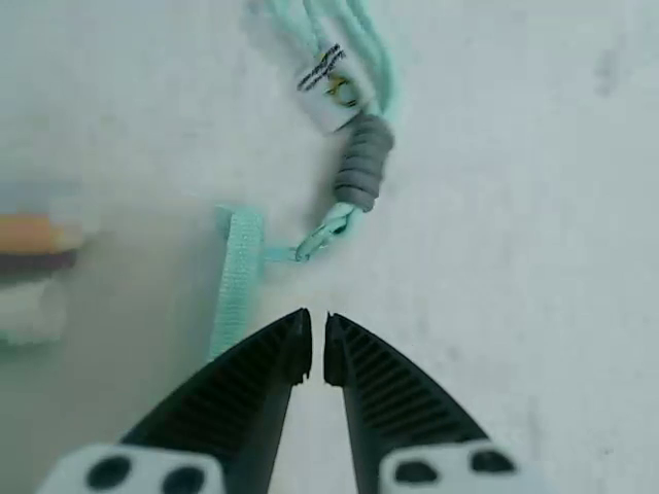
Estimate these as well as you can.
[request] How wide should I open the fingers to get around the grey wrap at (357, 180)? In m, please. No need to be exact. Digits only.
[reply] 0.02
